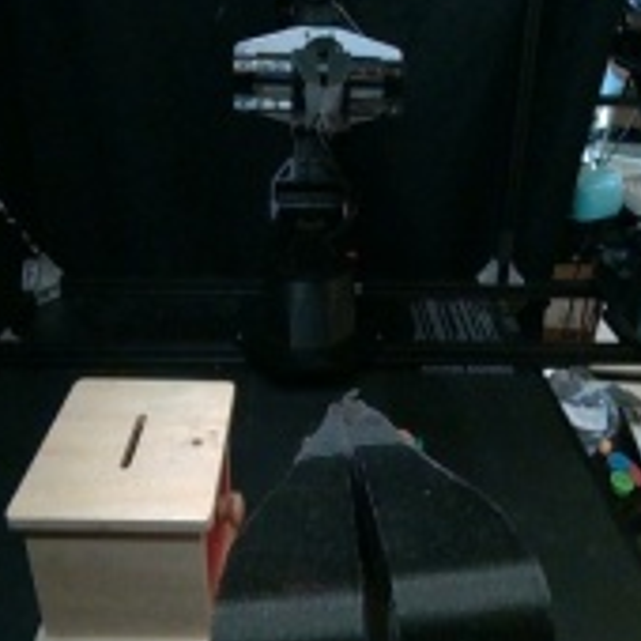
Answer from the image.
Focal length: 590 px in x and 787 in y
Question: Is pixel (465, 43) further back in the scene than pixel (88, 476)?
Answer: Yes

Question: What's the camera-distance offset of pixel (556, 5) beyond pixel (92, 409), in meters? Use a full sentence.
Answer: Compared with pixel (92, 409), pixel (556, 5) is farther from the lens by 0.310 metres.

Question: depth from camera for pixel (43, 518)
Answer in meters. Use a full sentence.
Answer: The range from the camera to pixel (43, 518) is 0.413 metres.

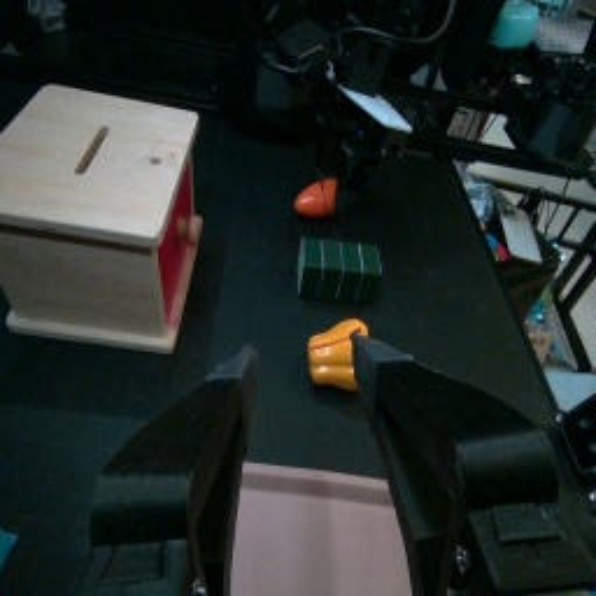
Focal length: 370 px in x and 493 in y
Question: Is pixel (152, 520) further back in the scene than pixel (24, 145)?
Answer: No

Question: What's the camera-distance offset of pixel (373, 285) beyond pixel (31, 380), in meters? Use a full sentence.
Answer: Compared with pixel (31, 380), pixel (373, 285) is farther from the lens by 0.083 metres.

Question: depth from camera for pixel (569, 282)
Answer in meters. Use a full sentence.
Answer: The range from the camera to pixel (569, 282) is 1.490 metres.

